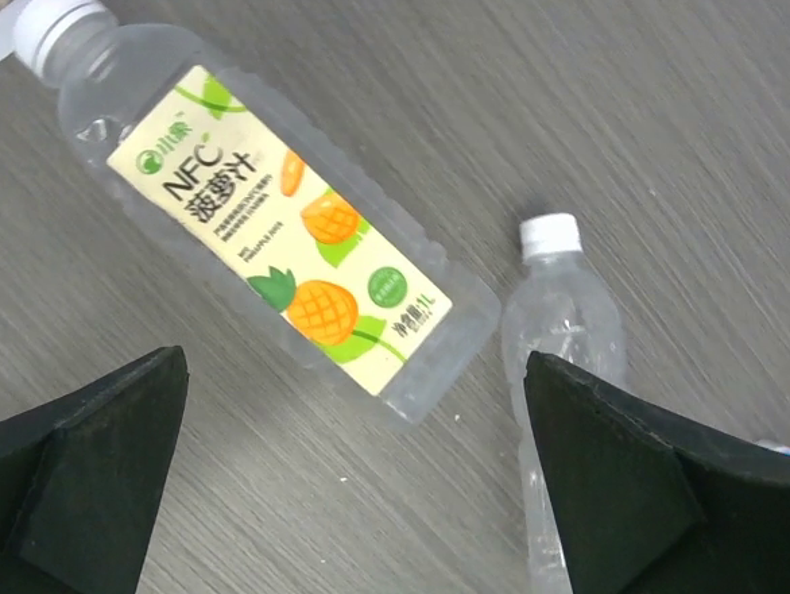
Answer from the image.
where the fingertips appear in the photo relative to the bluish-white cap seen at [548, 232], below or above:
Below.
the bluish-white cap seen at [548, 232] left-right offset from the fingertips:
Right by 101 millimetres.
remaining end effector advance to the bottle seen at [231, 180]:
94 millimetres.
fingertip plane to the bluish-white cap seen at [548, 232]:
141 millimetres.
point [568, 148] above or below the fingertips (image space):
Above.
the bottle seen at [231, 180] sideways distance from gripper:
Left by 47 millimetres.
